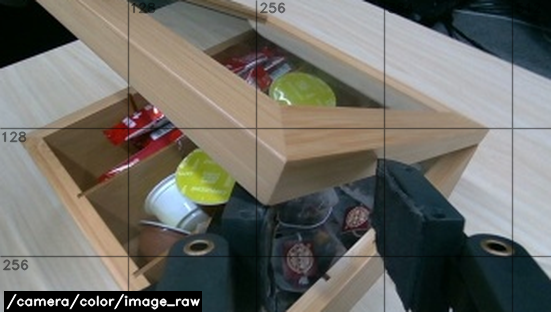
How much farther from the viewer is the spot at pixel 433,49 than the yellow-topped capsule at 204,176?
~24.0 centimeters
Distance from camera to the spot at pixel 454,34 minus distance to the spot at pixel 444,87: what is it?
~126.1 centimeters
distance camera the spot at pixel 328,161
~9.0 centimeters
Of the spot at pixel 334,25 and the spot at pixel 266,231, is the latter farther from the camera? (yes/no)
no
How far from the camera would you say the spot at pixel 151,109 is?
~27.1 centimeters
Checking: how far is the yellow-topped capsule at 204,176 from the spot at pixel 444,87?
~31.6 centimeters
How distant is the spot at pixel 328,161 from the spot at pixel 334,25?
~46.1 centimeters
